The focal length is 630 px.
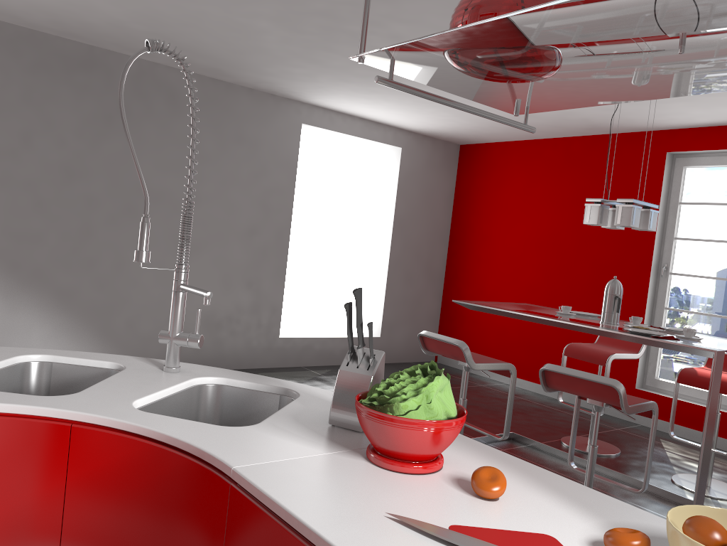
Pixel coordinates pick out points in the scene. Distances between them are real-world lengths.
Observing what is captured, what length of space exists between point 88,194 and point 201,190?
95cm

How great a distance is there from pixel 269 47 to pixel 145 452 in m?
3.68

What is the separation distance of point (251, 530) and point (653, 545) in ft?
2.17

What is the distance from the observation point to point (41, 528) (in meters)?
1.38

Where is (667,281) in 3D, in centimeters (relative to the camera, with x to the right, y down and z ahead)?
(269, 7, 556)

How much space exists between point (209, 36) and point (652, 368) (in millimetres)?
4579

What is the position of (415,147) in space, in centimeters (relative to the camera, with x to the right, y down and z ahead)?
(58, -140, 704)

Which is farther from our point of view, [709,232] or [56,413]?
[709,232]

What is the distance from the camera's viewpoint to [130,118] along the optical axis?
511 cm

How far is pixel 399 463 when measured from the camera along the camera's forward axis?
3.98ft

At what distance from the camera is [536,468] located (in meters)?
1.33

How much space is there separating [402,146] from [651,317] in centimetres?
307

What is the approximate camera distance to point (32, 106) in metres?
4.67

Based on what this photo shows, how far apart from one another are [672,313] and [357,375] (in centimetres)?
489

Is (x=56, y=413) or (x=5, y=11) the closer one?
(x=56, y=413)

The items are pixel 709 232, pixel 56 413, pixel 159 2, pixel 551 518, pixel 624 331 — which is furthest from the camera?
pixel 709 232

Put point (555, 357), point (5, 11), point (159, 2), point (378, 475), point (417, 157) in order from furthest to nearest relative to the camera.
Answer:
1. point (417, 157)
2. point (555, 357)
3. point (5, 11)
4. point (159, 2)
5. point (378, 475)

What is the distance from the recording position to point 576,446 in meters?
4.62

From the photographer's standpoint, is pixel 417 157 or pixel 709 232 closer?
pixel 709 232

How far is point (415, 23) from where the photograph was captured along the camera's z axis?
362 centimetres

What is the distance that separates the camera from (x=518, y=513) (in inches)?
42.6

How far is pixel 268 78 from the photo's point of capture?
5.30 m

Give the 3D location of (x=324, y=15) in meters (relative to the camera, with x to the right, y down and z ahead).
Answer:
(-0.23, -1.50, 3.67)
